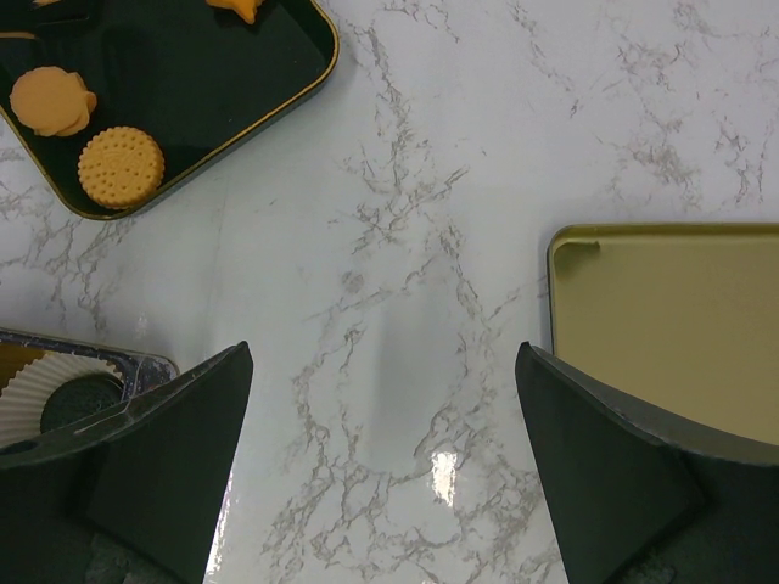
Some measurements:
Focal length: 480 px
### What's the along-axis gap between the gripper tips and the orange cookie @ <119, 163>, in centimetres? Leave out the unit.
15.1

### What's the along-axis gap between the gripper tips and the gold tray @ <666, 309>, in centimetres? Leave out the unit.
8.5

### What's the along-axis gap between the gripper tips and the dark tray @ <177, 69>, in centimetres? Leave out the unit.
21.5

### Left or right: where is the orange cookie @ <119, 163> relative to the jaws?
left

